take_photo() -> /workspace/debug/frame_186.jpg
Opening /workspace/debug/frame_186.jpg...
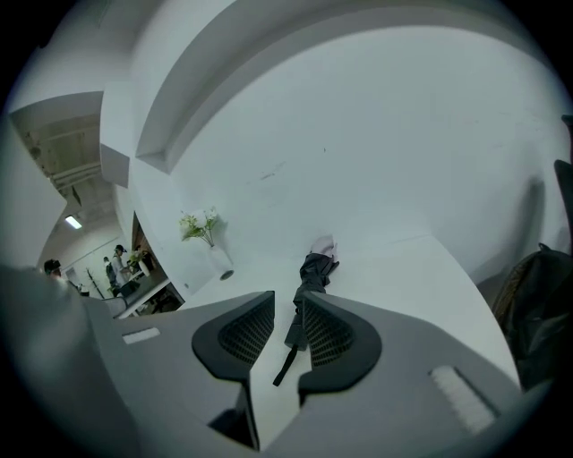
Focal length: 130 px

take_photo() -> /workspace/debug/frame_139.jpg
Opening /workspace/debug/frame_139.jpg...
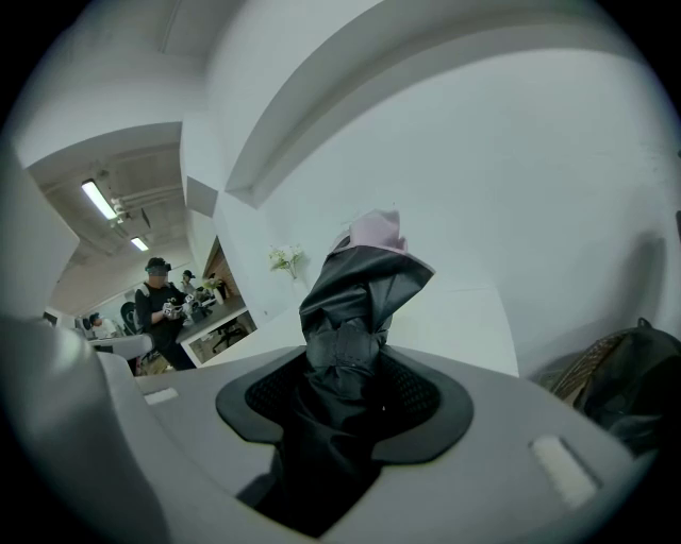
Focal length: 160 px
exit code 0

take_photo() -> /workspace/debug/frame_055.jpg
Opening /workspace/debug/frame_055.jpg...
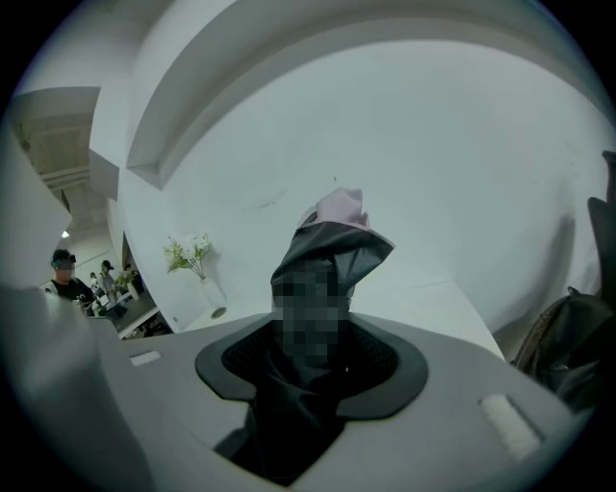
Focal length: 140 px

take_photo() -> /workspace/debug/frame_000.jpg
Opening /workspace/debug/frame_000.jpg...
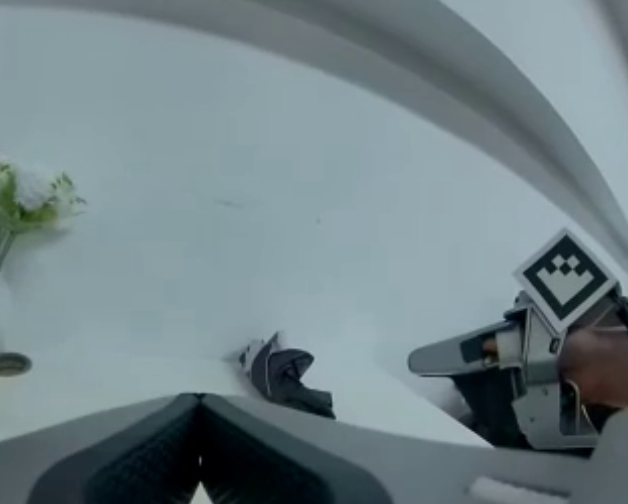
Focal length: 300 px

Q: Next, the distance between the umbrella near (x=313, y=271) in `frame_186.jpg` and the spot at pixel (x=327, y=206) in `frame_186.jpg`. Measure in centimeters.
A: about 17.2 cm
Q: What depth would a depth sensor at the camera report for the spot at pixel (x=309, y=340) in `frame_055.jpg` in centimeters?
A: about 7.9 cm
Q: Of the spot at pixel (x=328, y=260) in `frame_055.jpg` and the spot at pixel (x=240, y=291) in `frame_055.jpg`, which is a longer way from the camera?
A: the spot at pixel (x=240, y=291) in `frame_055.jpg`
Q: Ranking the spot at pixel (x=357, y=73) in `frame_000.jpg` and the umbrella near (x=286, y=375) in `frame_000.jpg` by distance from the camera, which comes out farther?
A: the spot at pixel (x=357, y=73) in `frame_000.jpg`
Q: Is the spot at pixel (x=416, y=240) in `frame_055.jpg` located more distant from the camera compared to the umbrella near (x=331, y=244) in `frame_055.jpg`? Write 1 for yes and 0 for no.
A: 1
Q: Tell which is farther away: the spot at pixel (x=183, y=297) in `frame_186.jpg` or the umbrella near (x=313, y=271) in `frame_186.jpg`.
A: the spot at pixel (x=183, y=297) in `frame_186.jpg`
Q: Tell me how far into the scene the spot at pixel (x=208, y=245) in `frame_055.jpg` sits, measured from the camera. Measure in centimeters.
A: about 45.1 cm
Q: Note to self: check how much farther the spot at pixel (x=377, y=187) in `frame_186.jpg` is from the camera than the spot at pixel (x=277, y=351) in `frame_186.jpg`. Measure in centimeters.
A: about 9.7 cm
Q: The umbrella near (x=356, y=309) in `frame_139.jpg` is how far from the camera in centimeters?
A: about 9.5 cm
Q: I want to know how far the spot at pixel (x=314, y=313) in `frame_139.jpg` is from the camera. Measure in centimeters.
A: about 9.9 cm
